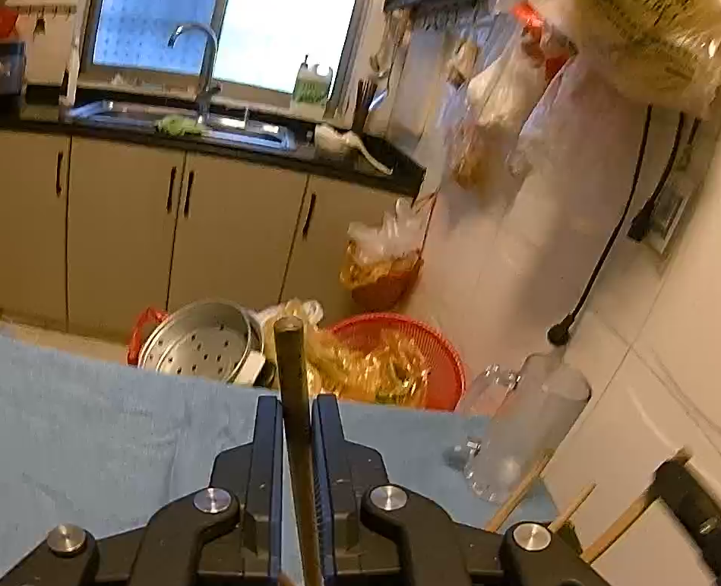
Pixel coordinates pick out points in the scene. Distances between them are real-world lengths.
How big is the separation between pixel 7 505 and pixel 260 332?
1.770ft

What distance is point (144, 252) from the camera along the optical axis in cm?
134.6

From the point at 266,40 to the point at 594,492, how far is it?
186.8cm

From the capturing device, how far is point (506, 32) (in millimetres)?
814

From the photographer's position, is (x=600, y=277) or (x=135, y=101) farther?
(x=135, y=101)

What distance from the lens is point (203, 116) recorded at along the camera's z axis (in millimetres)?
1494

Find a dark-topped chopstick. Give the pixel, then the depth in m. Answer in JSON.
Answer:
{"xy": [294, 422], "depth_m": 0.112}

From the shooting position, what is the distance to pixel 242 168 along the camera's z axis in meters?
1.280

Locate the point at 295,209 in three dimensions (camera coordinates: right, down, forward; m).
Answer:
(-0.190, -0.249, 1.369)

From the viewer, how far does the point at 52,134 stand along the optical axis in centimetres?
110.4

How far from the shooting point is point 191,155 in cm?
123.2

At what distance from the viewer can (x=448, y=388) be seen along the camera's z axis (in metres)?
0.881

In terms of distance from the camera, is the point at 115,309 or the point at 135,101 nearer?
the point at 115,309

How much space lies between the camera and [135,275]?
4.519ft

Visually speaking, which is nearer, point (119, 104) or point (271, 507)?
point (271, 507)

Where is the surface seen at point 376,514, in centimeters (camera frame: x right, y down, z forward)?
(0.4, 3.9, 7.7)

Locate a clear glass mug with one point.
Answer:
[526, 429]

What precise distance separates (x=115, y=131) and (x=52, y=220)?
14.50 inches

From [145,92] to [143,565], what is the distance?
190.5 centimetres

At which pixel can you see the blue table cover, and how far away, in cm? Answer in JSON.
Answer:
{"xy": [17, 475], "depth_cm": 28.9}
